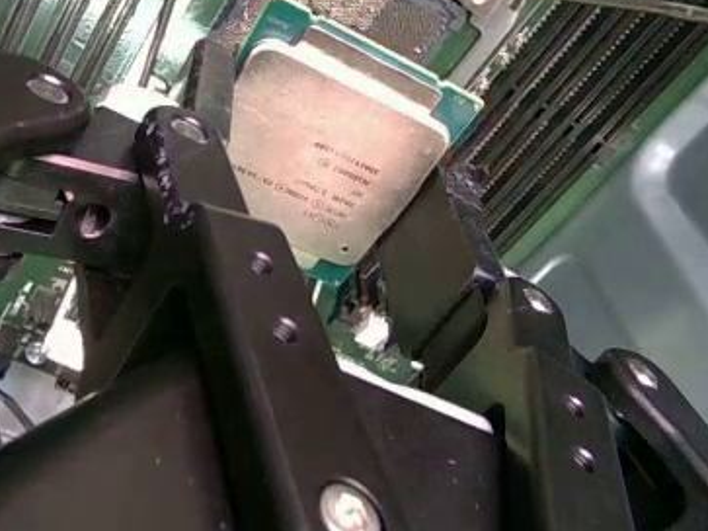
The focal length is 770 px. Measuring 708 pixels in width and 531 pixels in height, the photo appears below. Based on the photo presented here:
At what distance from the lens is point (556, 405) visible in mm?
99

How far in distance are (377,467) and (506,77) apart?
0.148 metres

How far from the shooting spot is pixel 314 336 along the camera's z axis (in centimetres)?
8.1

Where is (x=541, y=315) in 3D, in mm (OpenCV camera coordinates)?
(29, 7, 125)

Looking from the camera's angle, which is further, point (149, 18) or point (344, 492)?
point (149, 18)

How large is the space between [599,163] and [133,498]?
0.184 meters

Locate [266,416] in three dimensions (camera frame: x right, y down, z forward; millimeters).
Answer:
(-8, 13, 68)

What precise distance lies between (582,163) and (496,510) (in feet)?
0.479

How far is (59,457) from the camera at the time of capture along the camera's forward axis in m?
0.062

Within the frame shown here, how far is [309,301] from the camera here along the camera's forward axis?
86 mm

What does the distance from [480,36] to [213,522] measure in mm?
154

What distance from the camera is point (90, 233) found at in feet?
0.341

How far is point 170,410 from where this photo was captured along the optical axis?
7.2 cm

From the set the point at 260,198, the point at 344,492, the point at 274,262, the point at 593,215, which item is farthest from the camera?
the point at 593,215

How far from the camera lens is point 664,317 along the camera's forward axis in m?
0.193

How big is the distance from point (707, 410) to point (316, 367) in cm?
12.5

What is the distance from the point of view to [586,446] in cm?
9.4

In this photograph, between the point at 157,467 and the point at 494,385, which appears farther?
the point at 494,385

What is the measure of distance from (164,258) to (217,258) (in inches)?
0.48

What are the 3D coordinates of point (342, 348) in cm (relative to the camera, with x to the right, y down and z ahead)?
(-0.4, 2.7, 25.8)

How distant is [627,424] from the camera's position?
0.117 metres

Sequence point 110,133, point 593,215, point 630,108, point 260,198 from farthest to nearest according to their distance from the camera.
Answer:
point 593,215, point 630,108, point 260,198, point 110,133
